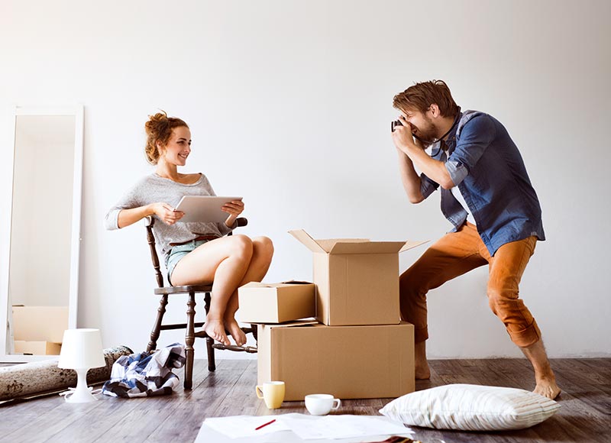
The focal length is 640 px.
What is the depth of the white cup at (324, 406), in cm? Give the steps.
Edges: (304, 404), (341, 404)
Actual span ≈ 11.2 cm
Span in pixels = 341 − 304 = 37 px
Depth = focal length × actual span / span in pixels = 640 × 11.2 / 37 = 193.7 cm
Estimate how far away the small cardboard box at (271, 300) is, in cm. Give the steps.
Edges: (238, 303), (316, 302)
Actual span ≈ 28.6 cm
Span in pixels = √((316 − 238)² + (303 − 302)²) = 78 px
Depth = focal length × actual span / span in pixels = 640 × 28.6 / 78 = 234.7 cm
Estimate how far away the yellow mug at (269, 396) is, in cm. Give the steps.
Edges: (256, 393), (285, 393)
Actual span ≈ 9.5 cm
Span in pixels = 285 − 256 = 29 px
Depth = focal length × actual span / span in pixels = 640 × 9.5 / 29 = 209.7 cm
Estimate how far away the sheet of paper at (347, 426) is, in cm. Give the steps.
Edges: (287, 426), (409, 428)
Actual span ≈ 34.0 cm
Span in pixels = √((409 − 287)² + (428 − 426)²) = 122 px
Depth = focal length × actual span / span in pixels = 640 × 34.0 / 122 = 178.4 cm
